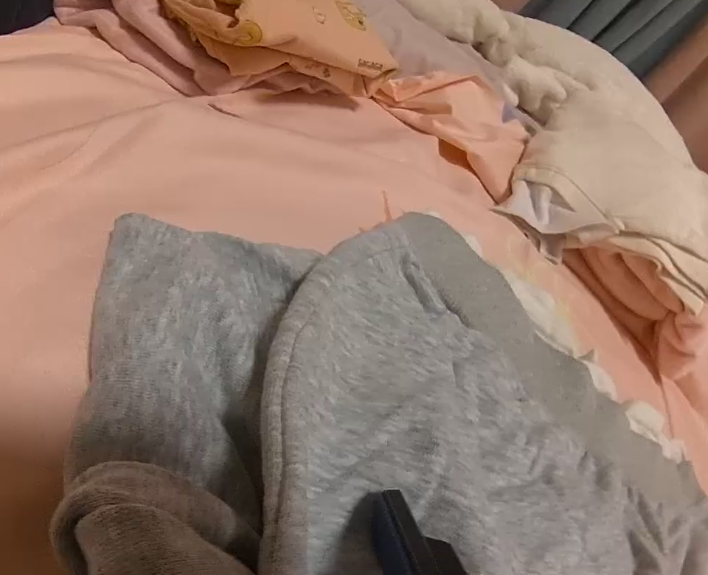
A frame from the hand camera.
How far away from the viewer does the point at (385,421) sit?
0.139 meters
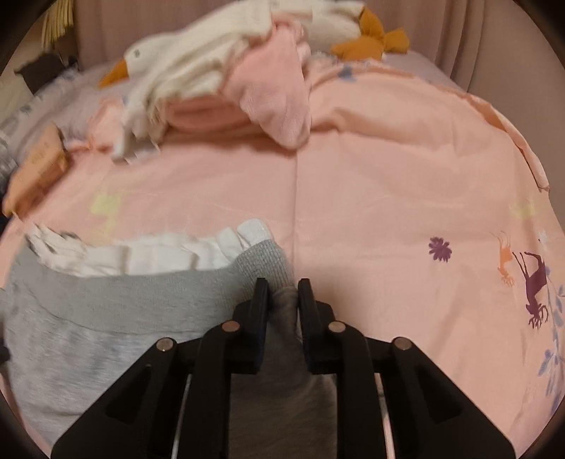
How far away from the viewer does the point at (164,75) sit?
0.151 meters
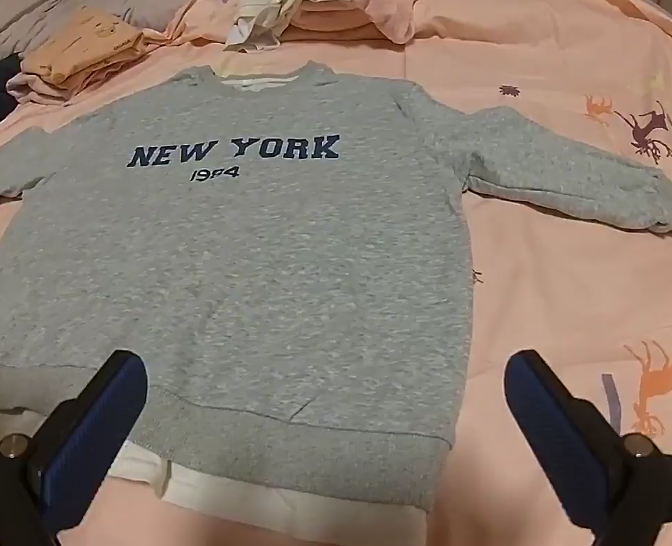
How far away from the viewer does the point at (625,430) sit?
0.214 meters
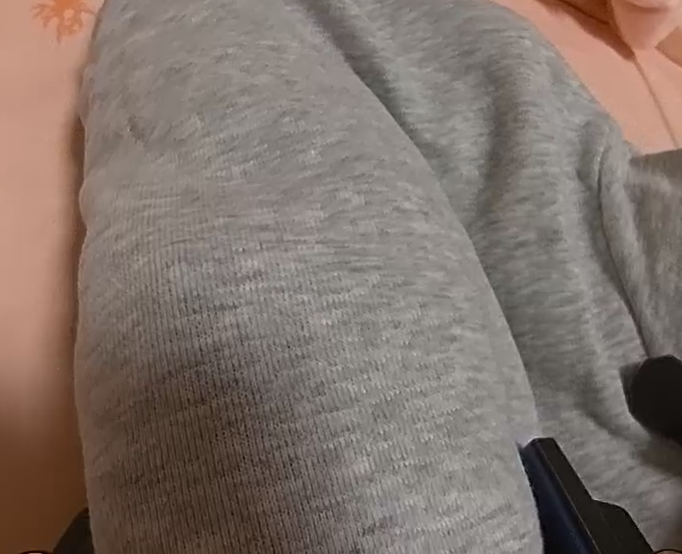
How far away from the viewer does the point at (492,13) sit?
0.168 meters
